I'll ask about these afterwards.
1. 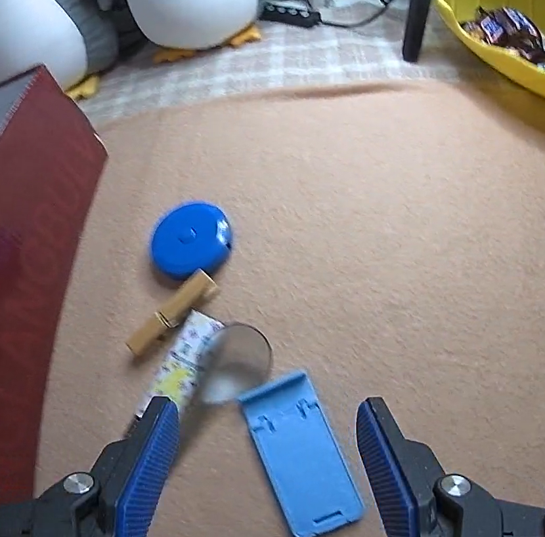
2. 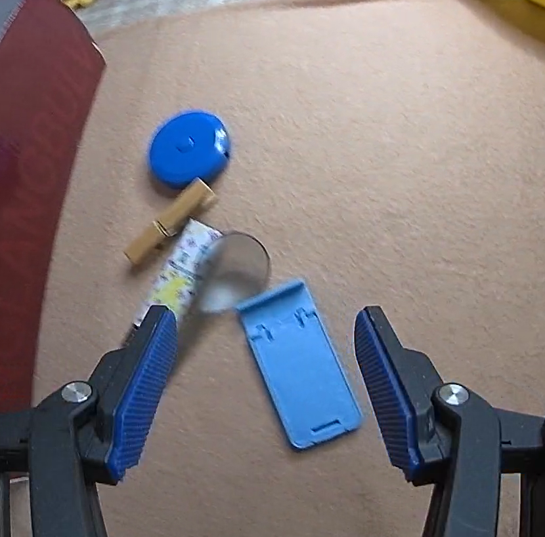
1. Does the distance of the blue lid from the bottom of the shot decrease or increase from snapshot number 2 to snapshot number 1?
decrease
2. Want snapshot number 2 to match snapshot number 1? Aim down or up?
up
